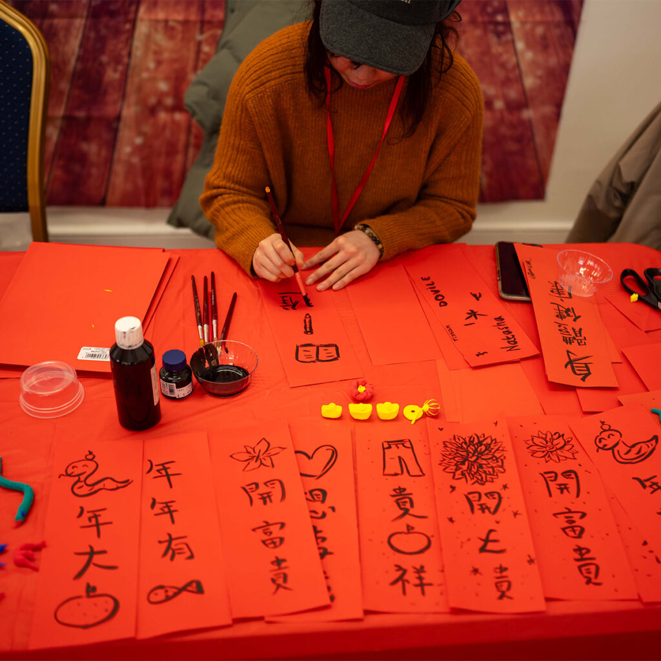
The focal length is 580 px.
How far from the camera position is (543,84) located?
2.12 m

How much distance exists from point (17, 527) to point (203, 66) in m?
1.72

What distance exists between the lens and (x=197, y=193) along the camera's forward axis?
2027 millimetres

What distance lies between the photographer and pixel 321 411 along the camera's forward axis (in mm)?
913

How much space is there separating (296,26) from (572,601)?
1185 mm

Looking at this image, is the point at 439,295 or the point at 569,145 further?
the point at 569,145

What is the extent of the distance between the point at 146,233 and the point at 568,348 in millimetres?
1675

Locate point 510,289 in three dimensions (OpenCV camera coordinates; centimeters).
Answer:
(37, -8, 119)

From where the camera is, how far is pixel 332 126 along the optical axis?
4.31 ft

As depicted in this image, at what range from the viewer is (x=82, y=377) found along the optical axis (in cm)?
94

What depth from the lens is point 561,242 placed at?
2.49 meters

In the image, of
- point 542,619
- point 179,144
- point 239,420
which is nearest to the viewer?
point 542,619

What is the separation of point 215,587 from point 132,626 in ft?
0.31

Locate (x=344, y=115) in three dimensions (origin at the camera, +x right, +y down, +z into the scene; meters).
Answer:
(0.03, -0.48, 1.30)

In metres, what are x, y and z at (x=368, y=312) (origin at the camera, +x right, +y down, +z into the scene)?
(0.07, -0.03, 1.11)

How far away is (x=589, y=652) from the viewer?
0.74 m

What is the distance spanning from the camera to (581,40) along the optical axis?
6.80 feet

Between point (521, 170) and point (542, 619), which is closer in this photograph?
point (542, 619)

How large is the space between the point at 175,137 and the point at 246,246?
3.53 ft

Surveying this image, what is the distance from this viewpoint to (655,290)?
1.19 m

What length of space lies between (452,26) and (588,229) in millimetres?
958

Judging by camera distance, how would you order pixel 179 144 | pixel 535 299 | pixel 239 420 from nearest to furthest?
1. pixel 239 420
2. pixel 535 299
3. pixel 179 144

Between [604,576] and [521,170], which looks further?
[521,170]
